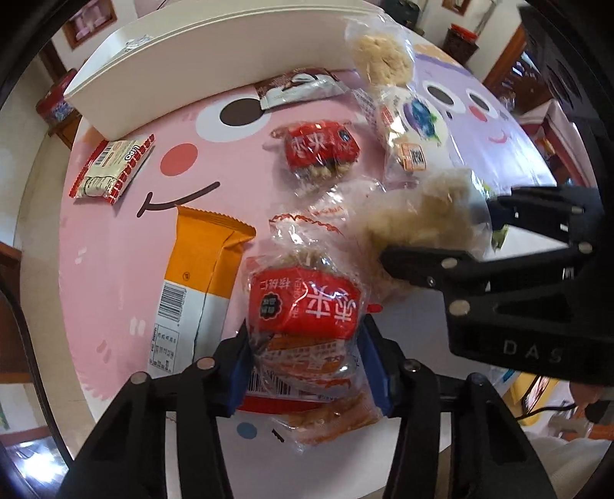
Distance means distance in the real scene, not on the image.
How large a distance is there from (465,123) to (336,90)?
0.166 metres

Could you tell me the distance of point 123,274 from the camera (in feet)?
0.429

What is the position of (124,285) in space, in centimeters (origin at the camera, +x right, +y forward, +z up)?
(-12.6, 12.9, -1.7)

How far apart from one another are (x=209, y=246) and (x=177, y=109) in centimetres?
16.5

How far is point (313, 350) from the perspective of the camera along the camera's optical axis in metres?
0.085

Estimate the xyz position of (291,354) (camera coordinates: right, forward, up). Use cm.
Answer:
(-0.5, 8.3, -3.5)

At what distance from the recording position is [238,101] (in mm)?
177

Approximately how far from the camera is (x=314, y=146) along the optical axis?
0.131 meters

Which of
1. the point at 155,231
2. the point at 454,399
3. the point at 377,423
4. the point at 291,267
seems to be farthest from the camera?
the point at 155,231

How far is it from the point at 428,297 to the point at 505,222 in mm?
72

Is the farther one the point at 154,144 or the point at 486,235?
the point at 154,144

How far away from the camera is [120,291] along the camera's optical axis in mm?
128

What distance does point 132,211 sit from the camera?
0.143m

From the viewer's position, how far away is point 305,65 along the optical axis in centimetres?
17.8

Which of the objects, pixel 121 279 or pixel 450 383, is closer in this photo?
pixel 450 383

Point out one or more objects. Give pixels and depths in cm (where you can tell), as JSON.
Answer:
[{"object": "red-trimmed cracker packet", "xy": [111, 169], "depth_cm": 13.4}, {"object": "brown-and-white packet", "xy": [299, 86], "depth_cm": 16.7}, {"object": "white tray", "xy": [161, 77]}, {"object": "red walnut snack", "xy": [321, 152], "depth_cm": 13.2}, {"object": "orange-and-white packet", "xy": [200, 276], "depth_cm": 11.6}]

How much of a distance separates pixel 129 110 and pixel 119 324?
183 millimetres

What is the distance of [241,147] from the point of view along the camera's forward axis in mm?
161
